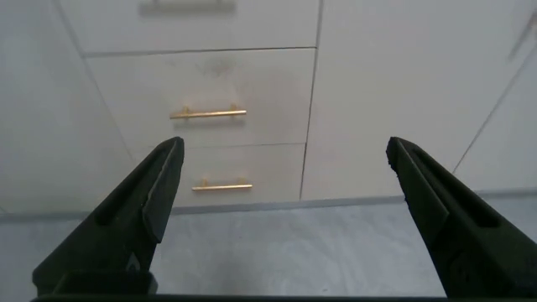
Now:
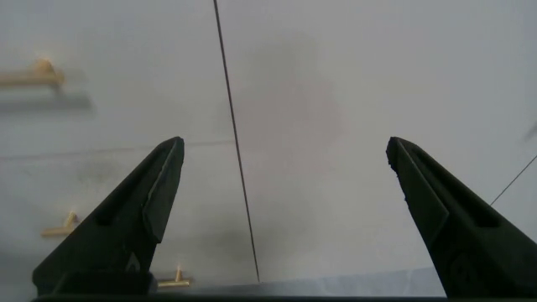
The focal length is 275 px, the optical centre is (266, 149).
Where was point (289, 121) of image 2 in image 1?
[360, 27]
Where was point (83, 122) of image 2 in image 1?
[235, 17]
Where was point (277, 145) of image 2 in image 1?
[347, 47]
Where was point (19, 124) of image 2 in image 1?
[197, 15]
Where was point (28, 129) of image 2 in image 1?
[201, 19]
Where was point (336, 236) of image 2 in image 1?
[367, 147]
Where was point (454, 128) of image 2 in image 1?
[460, 43]
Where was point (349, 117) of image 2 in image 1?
[396, 27]
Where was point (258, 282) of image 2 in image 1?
[299, 199]
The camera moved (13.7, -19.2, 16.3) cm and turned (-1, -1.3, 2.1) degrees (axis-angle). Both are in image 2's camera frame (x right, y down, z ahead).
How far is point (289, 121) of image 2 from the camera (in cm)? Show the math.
Same point in image 1: (360, 27)
Lens distortion: small
Without the rotation = (360, 27) rotated by (1, 1.3, -2.1) degrees = (363, 17)
Parallax in y = 17 - 121 = -104 px
Pixels from centre = 17 - 149 = -132 px
Depth = (focal length * move down - pixels from centre * move ahead) / parallax = (275 * (-19.2) - (-132) * 16.3) / (-104) = (-5280 - (-2151.6)) / (-104) = -3128.4 / (-104) = 30.1 cm
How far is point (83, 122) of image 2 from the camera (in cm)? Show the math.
Same point in image 1: (235, 17)
Lens distortion: small
Without the rotation = (235, 17) rotated by (1, 1.3, -2.1) degrees = (236, 13)
Parallax in x = 236 - 83 = 153 px
Pixels from centre = 236 - 266 = -30 px
Depth = (focal length * move right - pixels from centre * move ahead) / parallax = (275 * 13.7 - (-30) * 16.3) / 153 = (3767.5 - (-489)) / 153 = 4256.5 / 153 = 27.8 cm
